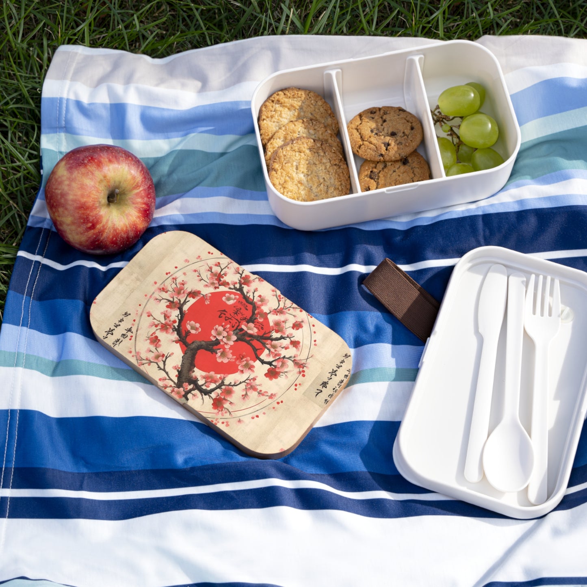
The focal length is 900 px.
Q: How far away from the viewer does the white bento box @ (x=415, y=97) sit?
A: Estimated at 0.636m.
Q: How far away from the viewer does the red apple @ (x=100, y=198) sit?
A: Estimated at 0.600m.
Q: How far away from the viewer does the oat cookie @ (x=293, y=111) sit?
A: Estimated at 0.627m.
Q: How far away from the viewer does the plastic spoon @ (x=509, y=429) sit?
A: Estimated at 0.567m.
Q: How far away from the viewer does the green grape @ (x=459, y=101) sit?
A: Estimated at 0.613m.
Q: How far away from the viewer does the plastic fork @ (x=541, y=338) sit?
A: Estimated at 0.585m.
